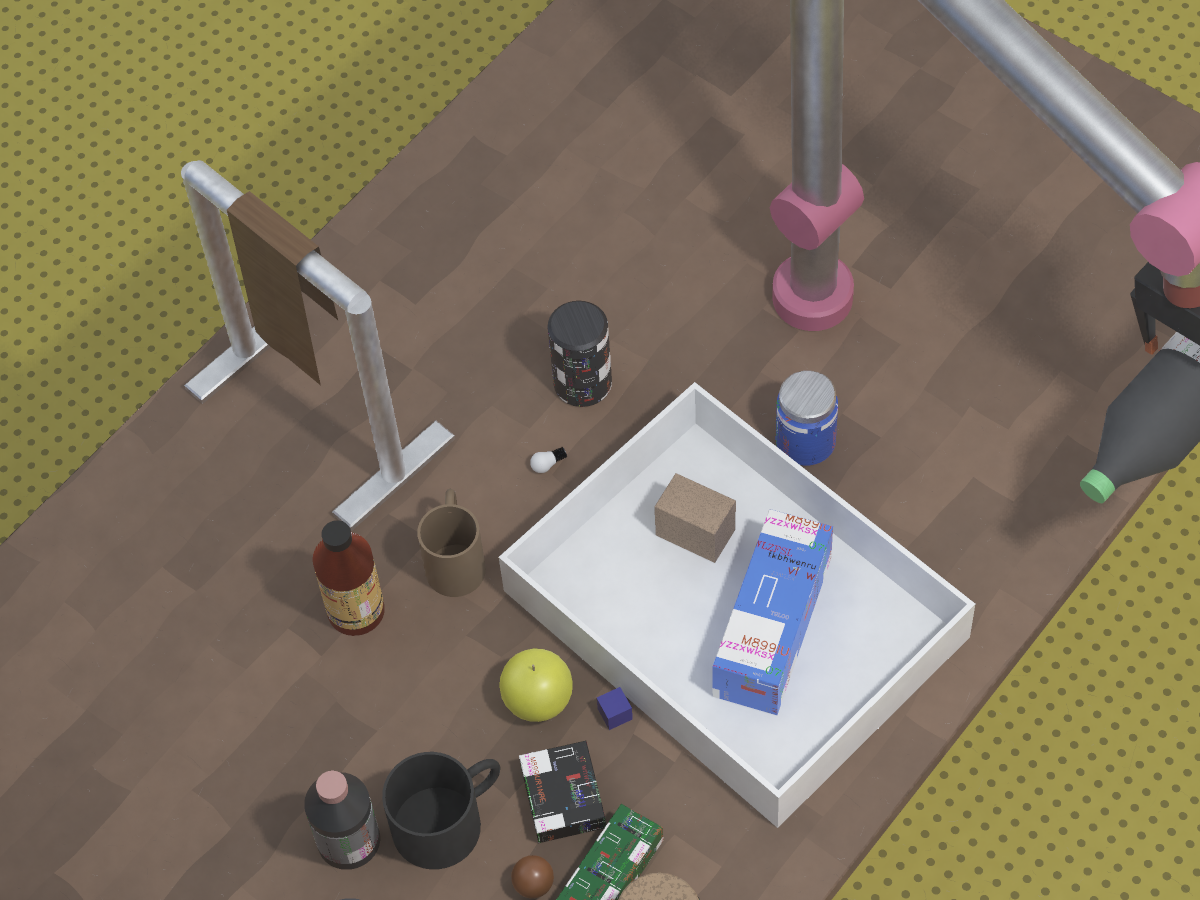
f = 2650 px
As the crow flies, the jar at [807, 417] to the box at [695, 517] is 0.16 m.
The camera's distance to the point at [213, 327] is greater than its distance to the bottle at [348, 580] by 1.08 m.
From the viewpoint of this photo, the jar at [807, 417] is 2.83 m away.
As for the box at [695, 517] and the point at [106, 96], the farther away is the point at [106, 96].
